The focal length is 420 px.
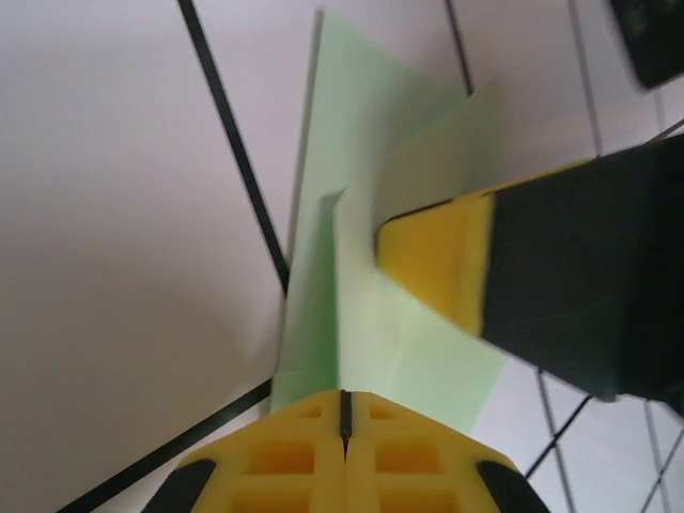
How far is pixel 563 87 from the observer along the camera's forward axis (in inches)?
8.04

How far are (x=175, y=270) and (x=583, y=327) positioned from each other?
9.3 centimetres

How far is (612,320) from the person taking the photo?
0.09 meters

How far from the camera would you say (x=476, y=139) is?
162mm

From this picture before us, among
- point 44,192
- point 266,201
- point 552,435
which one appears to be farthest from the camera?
point 552,435

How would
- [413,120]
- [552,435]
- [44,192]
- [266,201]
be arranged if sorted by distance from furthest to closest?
[552,435]
[413,120]
[266,201]
[44,192]

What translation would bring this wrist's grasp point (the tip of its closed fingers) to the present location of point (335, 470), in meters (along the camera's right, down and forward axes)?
(-0.002, -0.003, -0.032)

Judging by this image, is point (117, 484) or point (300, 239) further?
point (300, 239)

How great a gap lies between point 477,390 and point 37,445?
13.7 cm

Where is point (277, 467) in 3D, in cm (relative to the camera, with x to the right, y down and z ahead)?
(-1.1, 3.6, 7.3)

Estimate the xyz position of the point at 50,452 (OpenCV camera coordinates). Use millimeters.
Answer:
(-56, 38, 82)

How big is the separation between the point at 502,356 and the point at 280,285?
4.15 inches

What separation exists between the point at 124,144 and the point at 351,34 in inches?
2.96

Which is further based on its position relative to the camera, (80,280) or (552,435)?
(552,435)

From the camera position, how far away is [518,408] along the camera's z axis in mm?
177

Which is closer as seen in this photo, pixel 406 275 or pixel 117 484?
pixel 117 484

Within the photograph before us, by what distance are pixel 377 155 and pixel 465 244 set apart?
0.05m

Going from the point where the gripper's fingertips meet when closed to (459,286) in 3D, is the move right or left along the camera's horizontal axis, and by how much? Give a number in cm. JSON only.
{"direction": "right", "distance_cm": 2.8}

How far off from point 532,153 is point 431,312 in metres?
0.09

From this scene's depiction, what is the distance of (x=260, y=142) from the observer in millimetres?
109

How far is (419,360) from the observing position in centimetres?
14.2

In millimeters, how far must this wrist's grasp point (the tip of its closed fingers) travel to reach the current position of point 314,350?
27

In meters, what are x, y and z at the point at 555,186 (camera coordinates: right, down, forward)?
(0.048, -0.016, 0.093)

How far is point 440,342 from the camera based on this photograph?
14.9 centimetres

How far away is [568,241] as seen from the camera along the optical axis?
9.3 cm

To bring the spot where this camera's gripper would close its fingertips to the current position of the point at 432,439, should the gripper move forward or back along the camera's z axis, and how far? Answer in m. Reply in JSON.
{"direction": "back", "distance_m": 0.023}

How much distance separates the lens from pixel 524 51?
183mm
